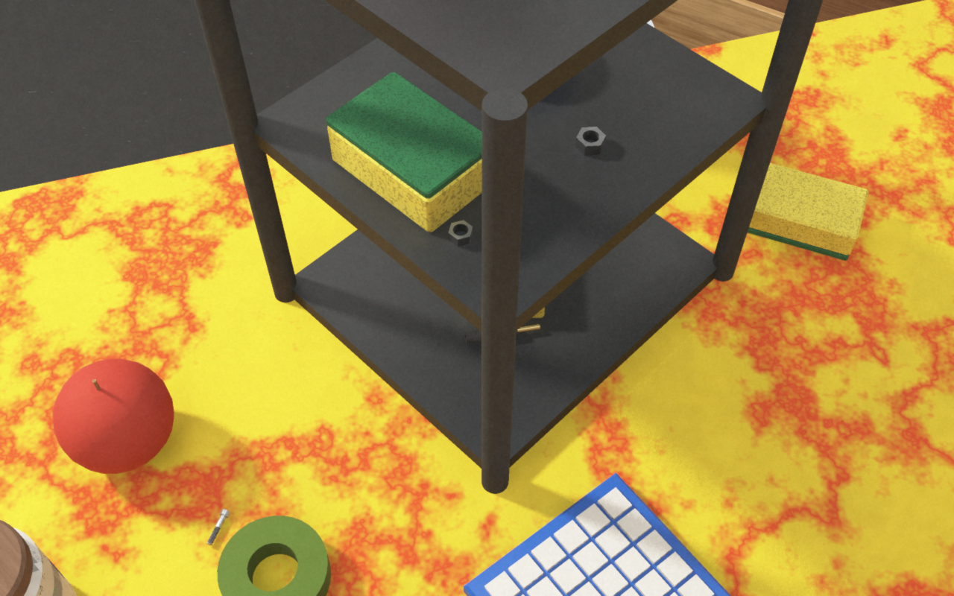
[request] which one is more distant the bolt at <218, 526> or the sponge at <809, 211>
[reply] The sponge.
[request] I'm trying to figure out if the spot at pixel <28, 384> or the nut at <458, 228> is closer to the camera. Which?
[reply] The nut at <458, 228>.
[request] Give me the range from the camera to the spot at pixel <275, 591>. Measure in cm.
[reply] 66.0cm.
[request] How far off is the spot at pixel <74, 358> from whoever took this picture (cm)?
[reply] 78.3cm.
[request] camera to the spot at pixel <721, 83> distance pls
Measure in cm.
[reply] 68.8cm.
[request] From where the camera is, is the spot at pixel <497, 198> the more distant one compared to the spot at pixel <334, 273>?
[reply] No.
